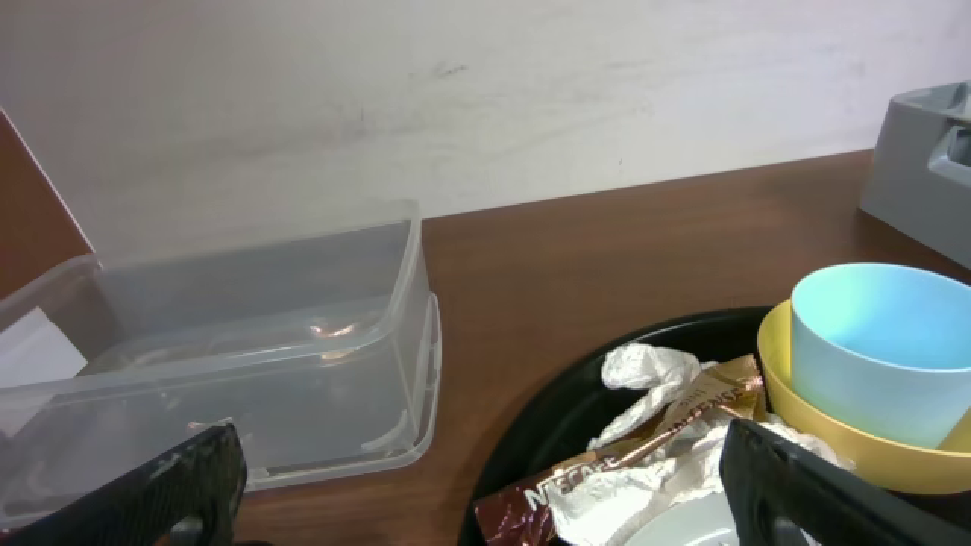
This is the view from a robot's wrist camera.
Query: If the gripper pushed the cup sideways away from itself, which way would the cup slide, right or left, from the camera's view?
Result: right
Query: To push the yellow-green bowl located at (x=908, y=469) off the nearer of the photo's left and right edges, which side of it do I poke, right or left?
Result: left
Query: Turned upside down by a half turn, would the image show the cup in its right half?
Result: no
